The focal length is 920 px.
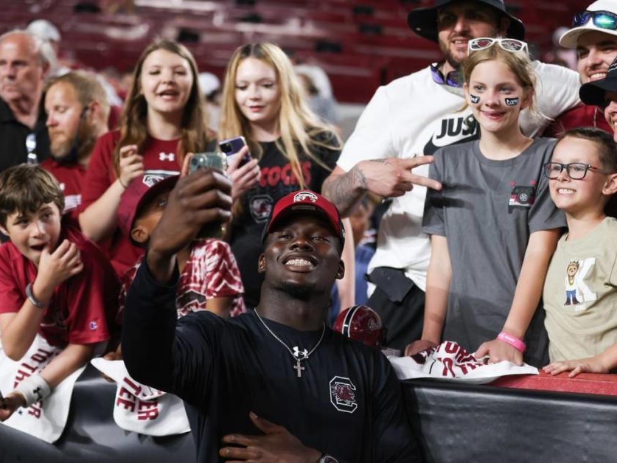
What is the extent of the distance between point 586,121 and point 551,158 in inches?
17.4

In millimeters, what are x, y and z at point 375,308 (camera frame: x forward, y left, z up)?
(3542, -259, -298)

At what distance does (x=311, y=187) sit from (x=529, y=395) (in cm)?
166

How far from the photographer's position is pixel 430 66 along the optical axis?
3.64 meters

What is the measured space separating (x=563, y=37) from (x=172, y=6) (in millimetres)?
12517

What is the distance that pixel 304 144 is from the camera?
4.12 m

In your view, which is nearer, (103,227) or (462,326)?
(462,326)

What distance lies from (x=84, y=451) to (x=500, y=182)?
5.96 ft

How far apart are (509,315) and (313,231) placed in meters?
0.72

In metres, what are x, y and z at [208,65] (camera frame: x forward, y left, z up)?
(12.20, 1.34, 2.21)

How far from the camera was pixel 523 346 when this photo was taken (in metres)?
2.95

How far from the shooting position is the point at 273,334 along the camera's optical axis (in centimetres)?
281

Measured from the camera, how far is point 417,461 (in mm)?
2785

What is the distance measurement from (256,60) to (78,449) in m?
1.86

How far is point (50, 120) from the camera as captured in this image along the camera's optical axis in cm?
453

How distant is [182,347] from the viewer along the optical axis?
251 cm

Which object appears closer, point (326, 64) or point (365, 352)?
point (365, 352)

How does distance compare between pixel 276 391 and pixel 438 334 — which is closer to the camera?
pixel 276 391

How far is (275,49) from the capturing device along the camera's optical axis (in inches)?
167

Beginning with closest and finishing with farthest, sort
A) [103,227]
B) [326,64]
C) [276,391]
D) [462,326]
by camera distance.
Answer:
[276,391] < [462,326] < [103,227] < [326,64]

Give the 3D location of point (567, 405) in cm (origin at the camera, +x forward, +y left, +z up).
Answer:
(264, -74, -50)

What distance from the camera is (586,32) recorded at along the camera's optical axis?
131 inches

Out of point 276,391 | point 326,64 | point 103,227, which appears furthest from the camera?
point 326,64
